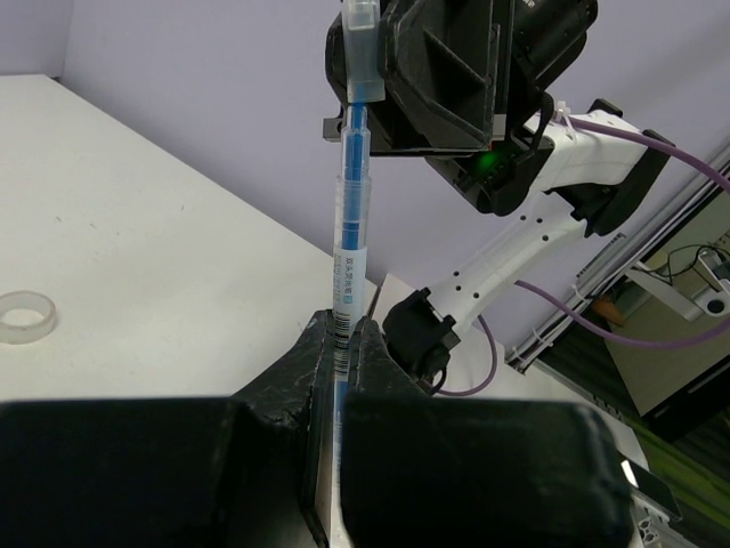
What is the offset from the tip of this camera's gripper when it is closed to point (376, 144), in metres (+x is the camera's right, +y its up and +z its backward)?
(0.011, 0.070, -0.031)

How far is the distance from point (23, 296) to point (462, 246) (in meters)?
0.632

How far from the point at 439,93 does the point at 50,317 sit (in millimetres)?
440

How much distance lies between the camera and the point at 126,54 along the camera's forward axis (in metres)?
0.769

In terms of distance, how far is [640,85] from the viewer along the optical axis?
0.632m

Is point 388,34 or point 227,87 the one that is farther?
point 227,87

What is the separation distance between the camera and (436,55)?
13.9cm

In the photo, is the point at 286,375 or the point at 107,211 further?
the point at 107,211

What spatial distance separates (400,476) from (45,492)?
2.4cm

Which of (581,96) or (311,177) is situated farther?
(311,177)

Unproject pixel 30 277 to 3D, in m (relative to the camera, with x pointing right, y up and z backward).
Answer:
(-0.346, 0.000, -0.458)

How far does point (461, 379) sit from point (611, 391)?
2.758m

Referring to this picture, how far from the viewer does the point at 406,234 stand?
81.4 centimetres

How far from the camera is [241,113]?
0.774 m

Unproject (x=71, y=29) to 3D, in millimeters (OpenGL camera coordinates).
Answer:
(-509, 431, -768)

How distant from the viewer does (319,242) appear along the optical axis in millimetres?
853

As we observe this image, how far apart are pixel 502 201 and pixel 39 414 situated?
0.315 m

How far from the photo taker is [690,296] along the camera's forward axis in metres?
0.728

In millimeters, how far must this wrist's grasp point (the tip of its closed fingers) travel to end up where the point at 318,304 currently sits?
540

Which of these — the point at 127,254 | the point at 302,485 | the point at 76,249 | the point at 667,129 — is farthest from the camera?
the point at 667,129

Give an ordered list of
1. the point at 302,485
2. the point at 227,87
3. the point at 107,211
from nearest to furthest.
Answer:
the point at 302,485 → the point at 107,211 → the point at 227,87

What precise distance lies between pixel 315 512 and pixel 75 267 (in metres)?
0.528

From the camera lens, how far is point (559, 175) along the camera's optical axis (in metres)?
0.377

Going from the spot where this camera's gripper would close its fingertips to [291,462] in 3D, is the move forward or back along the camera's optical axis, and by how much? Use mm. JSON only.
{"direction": "back", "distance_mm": 95}

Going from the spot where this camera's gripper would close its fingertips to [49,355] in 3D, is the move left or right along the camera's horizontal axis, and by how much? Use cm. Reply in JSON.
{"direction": "left", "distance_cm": 28.4}

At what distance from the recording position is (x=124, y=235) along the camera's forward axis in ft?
1.894

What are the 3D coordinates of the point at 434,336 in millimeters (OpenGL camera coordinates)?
(79, -66, -510)
